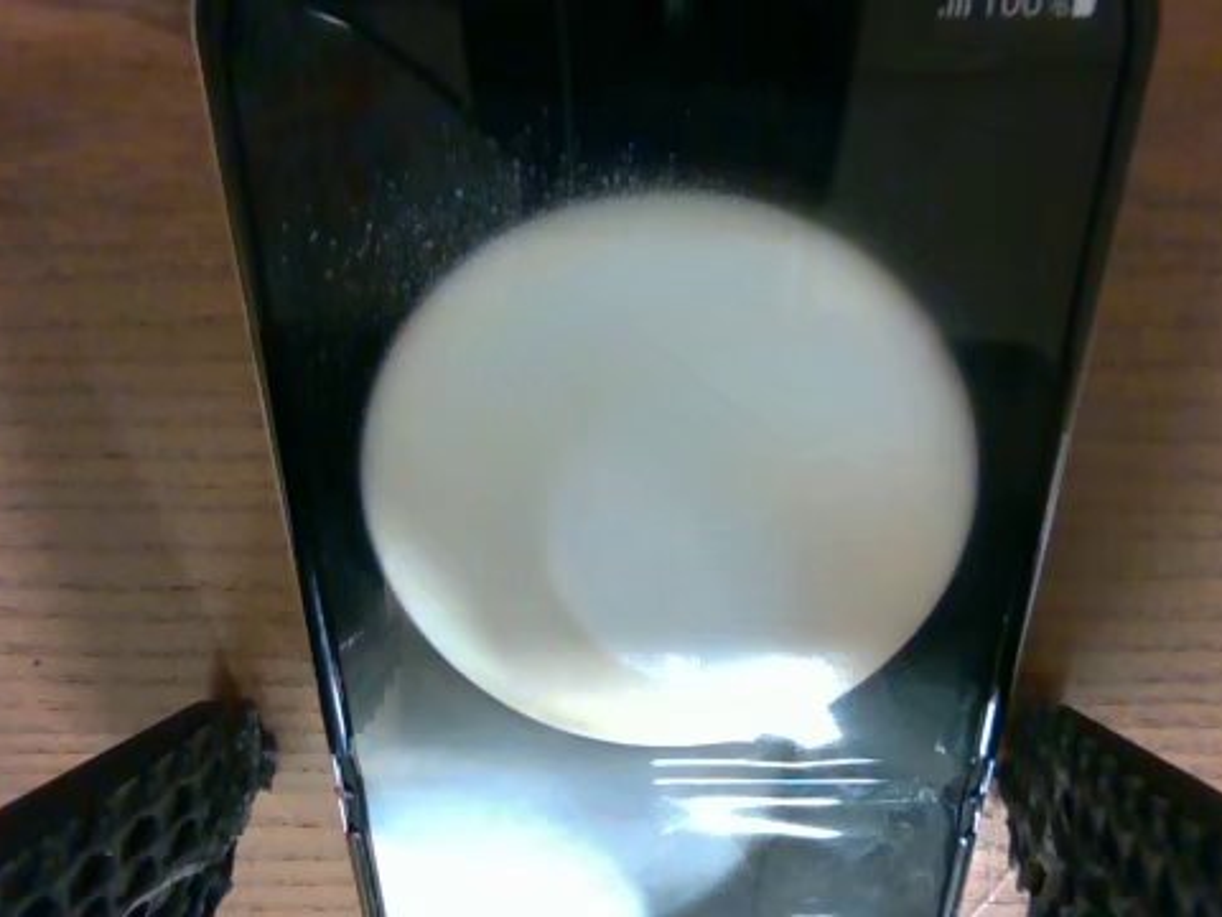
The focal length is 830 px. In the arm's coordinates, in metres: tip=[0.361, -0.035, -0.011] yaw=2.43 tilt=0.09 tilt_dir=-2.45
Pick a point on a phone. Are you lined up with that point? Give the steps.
Phone: at (915, 118)
Where the gripper would land: (627, 752)
Offset right in the image ≈ 0.024 m
Offset up in the image ≈ 0.068 m
Image right, in the arm's axes = (cos(yaw), sin(yaw)) = (cos(2.43), sin(2.43)) = (-0.757, 0.653)
Image up, in the arm's axes = (-sin(yaw), cos(yaw)) = (-0.653, -0.757)
Move = offset right * image right + offset up * image up = 0.024 * (-0.757, 0.653) + 0.068 * (-0.653, -0.757) = (-0.063, -0.036) m
New position = tip + move = (0.361, -0.035) + (-0.063, -0.036) = (0.298, -0.071) m
Distance to move = sqrt((-0.063)^2 + (-0.036)^2) = 0.073 m
Lined up (within 0.02 m)? 0.073 >= 0.02, so no
